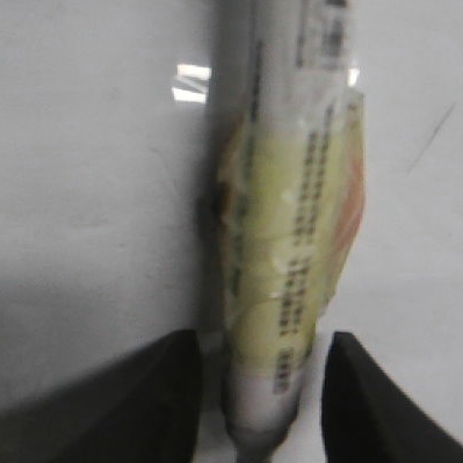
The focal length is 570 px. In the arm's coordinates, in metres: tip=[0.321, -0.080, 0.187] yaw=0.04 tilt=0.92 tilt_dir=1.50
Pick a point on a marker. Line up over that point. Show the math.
Marker: at (293, 160)
Going straight down, the gripper lands at: (264, 372)
Gap right in the picture ≈ -0.005 m (as if seen from straight overhead; perspective puts the point's pixel right of the landing spot)
Gap up in the picture ≈ 0.016 m
Picture right, in the arm's axes = (cos(yaw), sin(yaw)) = (cos(0.04), sin(0.04)) = (0.999, 0.040)
Picture up, in the arm's axes = (-sin(yaw), cos(yaw)) = (-0.040, 0.999)
Move = gap right × picture right + gap up × picture up = -0.005 × (0.999, 0.040) + 0.016 × (-0.040, 0.999) = (-0.006, 0.016) m
Goal = tip + move = (0.321, -0.080) + (-0.006, 0.016) = (0.315, -0.064) m
Distance to move = √((-0.006)² + 0.016²) = 0.017 m
Lined up to begin with (within 0.02 m)? 0.017 < 0.02, so yes
